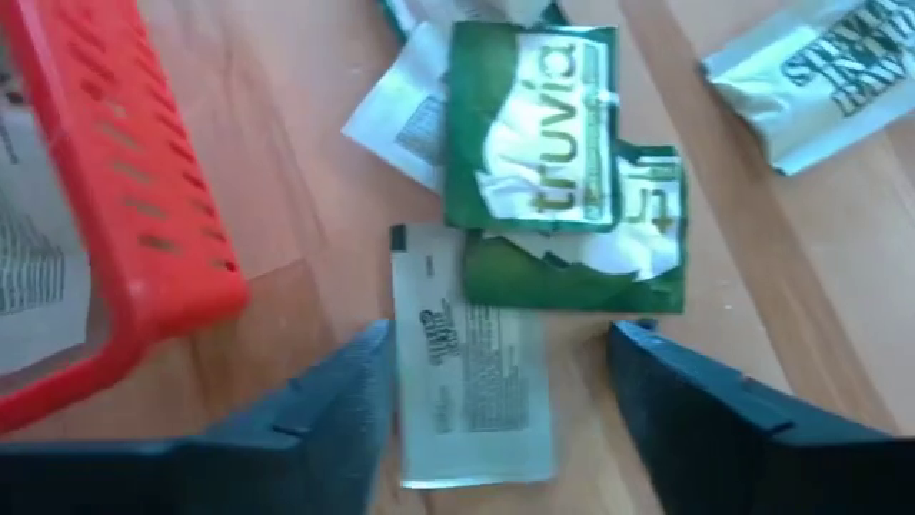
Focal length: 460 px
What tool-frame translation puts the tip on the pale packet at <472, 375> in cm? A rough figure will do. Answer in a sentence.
Move 1 centimeter left, 0 centimeters down and 1 centimeter back.
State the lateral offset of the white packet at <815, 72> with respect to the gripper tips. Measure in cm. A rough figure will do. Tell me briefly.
Approximately 6 centimeters right.
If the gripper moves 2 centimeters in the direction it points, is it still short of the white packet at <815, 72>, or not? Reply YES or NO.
NO
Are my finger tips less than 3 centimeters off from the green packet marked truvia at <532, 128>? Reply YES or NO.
NO
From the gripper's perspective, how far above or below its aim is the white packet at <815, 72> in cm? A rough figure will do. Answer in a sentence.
That's 6 centimeters up, gripper frame.
